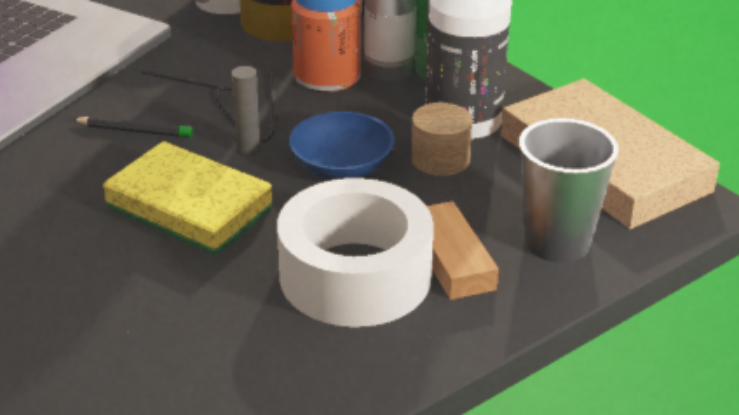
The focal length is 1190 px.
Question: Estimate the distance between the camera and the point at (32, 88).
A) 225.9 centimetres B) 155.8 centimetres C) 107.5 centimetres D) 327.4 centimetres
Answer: C) 107.5 centimetres

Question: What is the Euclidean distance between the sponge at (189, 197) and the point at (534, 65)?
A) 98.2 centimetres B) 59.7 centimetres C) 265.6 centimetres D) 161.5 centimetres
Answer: D) 161.5 centimetres

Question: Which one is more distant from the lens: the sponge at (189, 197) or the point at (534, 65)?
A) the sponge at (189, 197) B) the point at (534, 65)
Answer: B) the point at (534, 65)

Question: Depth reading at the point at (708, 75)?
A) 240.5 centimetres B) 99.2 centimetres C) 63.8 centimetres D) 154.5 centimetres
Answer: A) 240.5 centimetres

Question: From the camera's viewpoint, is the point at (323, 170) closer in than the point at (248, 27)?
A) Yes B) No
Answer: A) Yes

